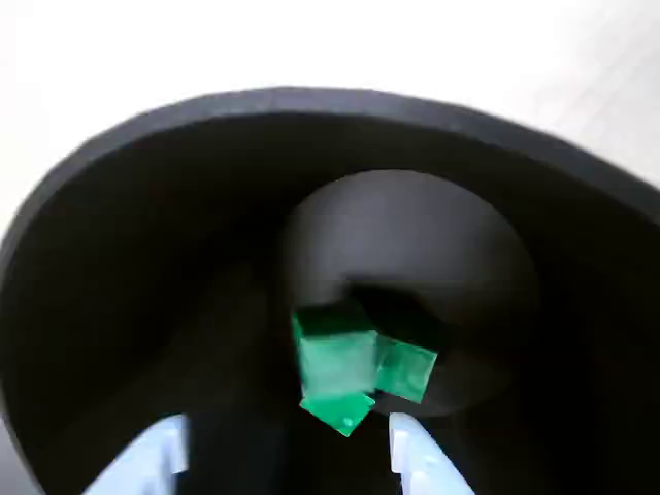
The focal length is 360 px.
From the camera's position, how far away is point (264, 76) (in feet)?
0.404

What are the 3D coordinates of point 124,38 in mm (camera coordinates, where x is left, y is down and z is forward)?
(66, -86, 133)

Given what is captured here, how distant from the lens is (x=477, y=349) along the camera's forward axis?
0.138 meters

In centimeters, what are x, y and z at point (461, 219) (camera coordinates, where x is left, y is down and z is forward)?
(-5.4, -1.7, 12.1)

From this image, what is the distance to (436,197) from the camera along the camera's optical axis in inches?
4.72

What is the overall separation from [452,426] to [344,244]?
0.090 m

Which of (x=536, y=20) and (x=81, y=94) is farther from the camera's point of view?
(x=81, y=94)

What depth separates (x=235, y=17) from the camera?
0.119m

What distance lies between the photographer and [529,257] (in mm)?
119

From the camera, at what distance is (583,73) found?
9.8 cm

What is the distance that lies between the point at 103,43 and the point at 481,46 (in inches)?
5.23

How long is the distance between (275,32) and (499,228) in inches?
3.84

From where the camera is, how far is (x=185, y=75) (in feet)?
0.432

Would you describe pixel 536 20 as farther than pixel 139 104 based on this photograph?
No

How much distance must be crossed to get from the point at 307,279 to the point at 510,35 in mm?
100

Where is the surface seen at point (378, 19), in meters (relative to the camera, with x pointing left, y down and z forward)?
(-0.023, -0.075, 0.107)

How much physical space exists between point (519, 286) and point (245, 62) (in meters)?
0.122

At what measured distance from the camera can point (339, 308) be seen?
13.3 centimetres

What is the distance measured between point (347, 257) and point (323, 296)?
20mm

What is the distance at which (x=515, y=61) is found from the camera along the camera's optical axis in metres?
0.102
